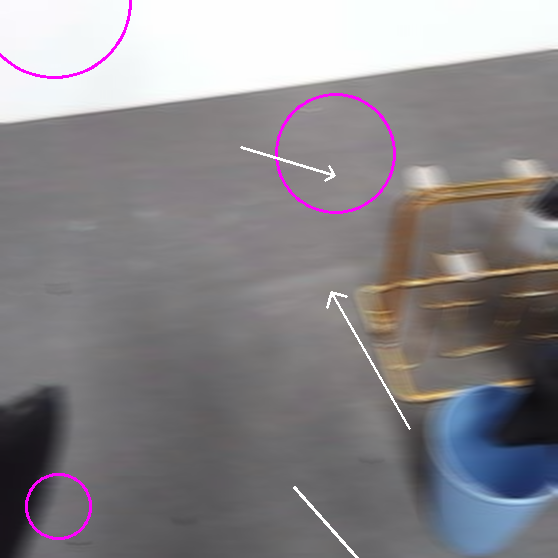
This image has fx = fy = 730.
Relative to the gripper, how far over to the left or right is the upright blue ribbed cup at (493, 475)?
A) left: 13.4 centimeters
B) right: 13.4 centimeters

B

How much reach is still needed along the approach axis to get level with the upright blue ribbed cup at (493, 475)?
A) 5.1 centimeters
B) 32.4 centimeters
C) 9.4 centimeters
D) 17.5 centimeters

B

